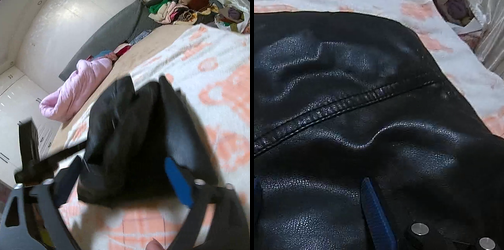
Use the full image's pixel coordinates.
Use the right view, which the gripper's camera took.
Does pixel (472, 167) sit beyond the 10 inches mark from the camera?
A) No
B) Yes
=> A
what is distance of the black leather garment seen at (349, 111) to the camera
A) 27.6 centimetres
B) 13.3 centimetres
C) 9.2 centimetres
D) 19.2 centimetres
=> B
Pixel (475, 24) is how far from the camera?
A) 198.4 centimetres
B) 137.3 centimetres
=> B
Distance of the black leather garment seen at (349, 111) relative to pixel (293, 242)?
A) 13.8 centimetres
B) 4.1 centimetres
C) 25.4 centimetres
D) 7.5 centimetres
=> D
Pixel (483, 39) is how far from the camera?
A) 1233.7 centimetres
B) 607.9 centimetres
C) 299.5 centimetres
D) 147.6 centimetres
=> D
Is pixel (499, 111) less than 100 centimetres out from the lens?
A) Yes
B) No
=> A
